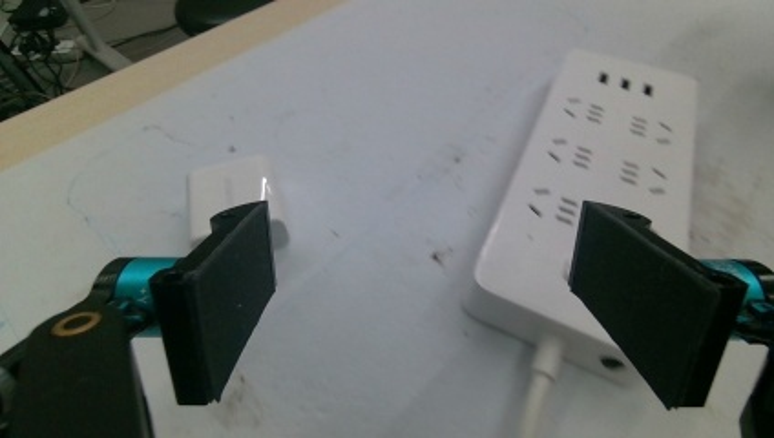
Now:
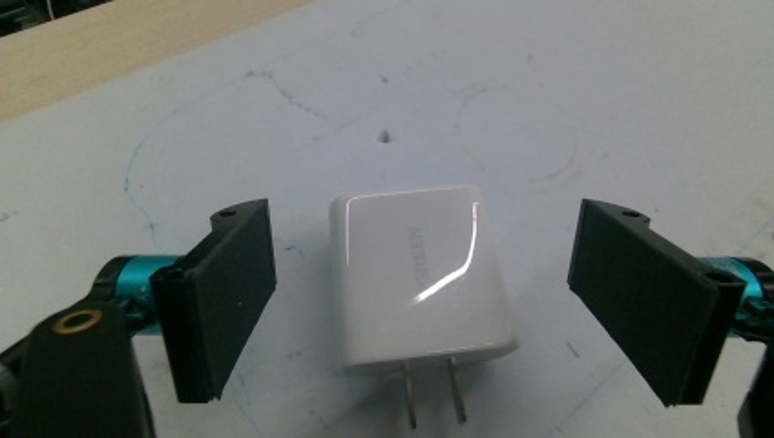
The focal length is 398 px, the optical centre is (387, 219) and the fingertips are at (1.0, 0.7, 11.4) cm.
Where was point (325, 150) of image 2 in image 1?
[195, 162]
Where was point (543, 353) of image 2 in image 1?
[319, 238]
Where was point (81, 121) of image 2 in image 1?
[34, 171]
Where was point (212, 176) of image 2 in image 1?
[124, 188]
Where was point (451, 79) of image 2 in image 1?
[273, 111]
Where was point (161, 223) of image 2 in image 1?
[93, 216]
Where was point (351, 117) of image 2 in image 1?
[211, 142]
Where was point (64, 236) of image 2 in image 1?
[30, 234]
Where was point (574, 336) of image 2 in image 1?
[337, 227]
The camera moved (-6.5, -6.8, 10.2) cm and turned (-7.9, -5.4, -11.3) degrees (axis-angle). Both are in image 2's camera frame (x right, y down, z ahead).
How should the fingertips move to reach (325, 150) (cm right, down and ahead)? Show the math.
Match in image 1: (195, 162)
Lens distortion: small
With the camera's turn undone = (195, 162) rotated by (7.9, 5.4, 11.3) degrees = (253, 75)
Parallax in y = 75 - 150 = -75 px
Pixels from centre = 75 - 219 = -144 px
Depth = (focal length * move down - pixels from centre * move ahead) / parallax = (398 * (-6.8) - (-144) * 10.2) / (-75) = (-2706.4 - (-1468.8)) / (-75) = -1237.6 / (-75) = 16.5 cm
Right of the camera = (x - centre x) * depth / focal length = (325 - 387) * 16.5 / 398 = -2.6 cm
Down from the camera = (y - centre y) * depth / focal length = (150 - 219) * 16.5 / 398 = -2.9 cm
From the fingertips = (right, down, depth) - fingertips = (-2.6, -2.9, 16.5) - (1.0, 0.7, 11.4) = (-3.6, -3.6, 5.1) cm
Is that point where the fingertips would close? no
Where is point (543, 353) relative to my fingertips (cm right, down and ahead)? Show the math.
Match in image 1: (319, 238)
Lens distortion: small
With the camera's turn undone = (319, 238) rotated by (7.9, 5.4, 11.3) degrees = (360, 173)
Parallax in x = 360 - 543 = -183 px
Pixels from centre = 360 - 387 = -27 px
Depth = (focal length * move right - pixels from centre * move ahead) / parallax = (398 * (-6.5) - (-27) * 10.2) / (-183) = (-2587 - (-275.4)) / (-183) = -2311.6 / (-183) = 12.6 cm
Right of the camera = (x - centre x) * depth / focal length = (543 - 387) * 12.6 / 398 = 4.9 cm
Down from the camera = (y - centre y) * depth / focal length = (353 - 219) * 12.6 / 398 = 4.2 cm
From the fingertips = (right, down, depth) - fingertips = (4.9, 4.2, 12.6) - (1.0, 0.7, 11.4) = (3.9, 3.5, 1.2) cm
Is that point where the fingertips would close? no
